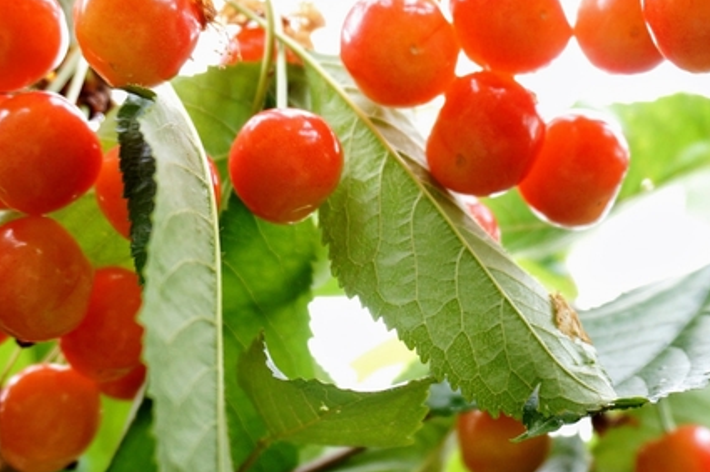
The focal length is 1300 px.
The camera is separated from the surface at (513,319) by 175 mm.
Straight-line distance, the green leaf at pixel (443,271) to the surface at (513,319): 12 mm.
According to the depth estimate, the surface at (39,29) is 183 mm from the camera.
